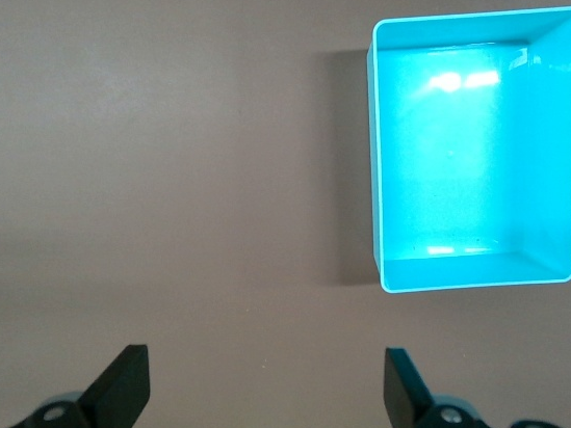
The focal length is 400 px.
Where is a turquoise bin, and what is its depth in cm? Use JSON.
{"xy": [477, 94], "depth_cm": 55.9}
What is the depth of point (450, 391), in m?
0.637
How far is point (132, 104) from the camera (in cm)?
56.1
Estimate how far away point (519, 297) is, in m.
0.609
